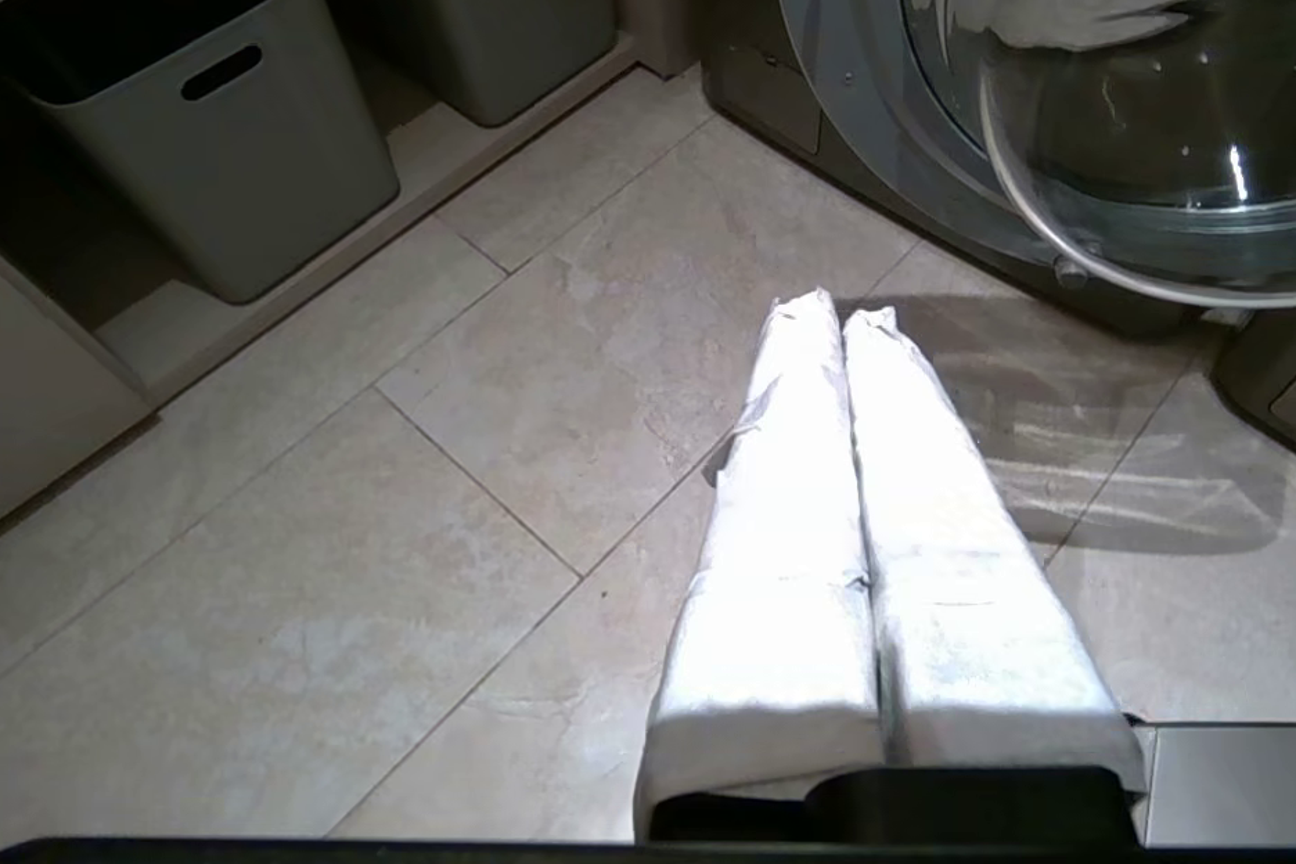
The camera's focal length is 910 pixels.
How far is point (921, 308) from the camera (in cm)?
107.5
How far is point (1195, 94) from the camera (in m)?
0.58
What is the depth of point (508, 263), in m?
1.11
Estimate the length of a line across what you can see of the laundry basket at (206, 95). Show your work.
Actual span ≈ 24.9 cm
Edge pixels: (102, 171), (326, 9)
Span in the image = √((326 - 102)² + (171 - 9)²) = 276 px
